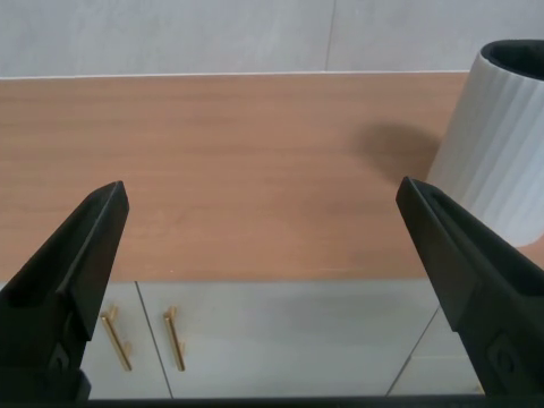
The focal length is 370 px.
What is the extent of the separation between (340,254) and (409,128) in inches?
13.90

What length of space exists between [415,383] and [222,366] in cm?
37.9

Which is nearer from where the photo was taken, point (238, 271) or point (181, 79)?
point (238, 271)

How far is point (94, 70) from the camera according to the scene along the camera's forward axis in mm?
820

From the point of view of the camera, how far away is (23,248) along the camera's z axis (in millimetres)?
419

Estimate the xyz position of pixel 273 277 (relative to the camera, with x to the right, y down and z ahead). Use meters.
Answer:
(0.000, 0.081, 0.414)

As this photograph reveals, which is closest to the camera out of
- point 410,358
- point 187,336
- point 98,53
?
point 187,336

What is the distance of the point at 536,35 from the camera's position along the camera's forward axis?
0.89m

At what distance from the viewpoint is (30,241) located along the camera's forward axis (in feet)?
1.40

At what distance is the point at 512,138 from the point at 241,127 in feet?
1.34

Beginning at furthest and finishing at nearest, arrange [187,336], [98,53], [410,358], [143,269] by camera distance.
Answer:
1. [98,53]
2. [410,358]
3. [187,336]
4. [143,269]

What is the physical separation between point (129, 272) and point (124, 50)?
1.983 ft

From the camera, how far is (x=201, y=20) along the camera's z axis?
77.8cm

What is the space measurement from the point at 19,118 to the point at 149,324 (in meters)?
0.50

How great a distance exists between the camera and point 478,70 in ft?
1.32

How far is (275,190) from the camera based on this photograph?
52.8 centimetres

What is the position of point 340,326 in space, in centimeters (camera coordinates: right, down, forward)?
(9.4, 17.2, 52.4)

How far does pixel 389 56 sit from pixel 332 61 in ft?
0.42

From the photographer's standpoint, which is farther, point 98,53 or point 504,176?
point 98,53

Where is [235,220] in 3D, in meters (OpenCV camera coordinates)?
(-0.049, 0.021, 0.477)

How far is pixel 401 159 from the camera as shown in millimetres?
605

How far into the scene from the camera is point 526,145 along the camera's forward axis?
38.8 cm
